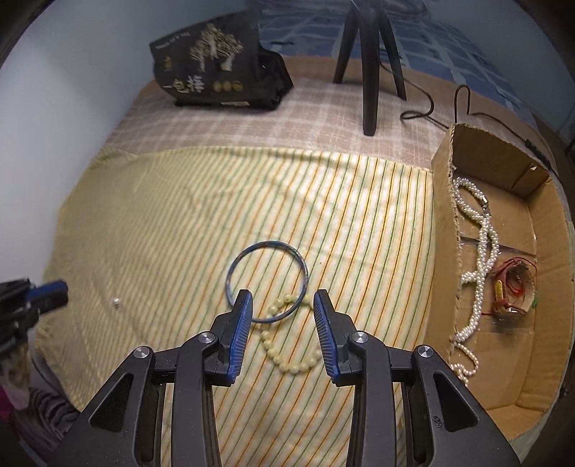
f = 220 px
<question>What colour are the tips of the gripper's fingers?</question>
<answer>The tips of the gripper's fingers are blue.</answer>
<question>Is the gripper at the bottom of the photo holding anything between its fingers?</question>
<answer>No, the gripper does not appear to be holding anything between its fingers.</answer>
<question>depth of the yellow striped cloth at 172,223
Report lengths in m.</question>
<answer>0.225 meters</answer>
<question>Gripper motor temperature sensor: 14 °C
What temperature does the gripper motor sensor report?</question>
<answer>The gripper motor sensor reports a temperature of 14 °C.</answer>
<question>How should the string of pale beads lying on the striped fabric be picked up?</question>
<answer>It should be grasped gently and lifted slowly so that the strand does not snag or break.</answer>
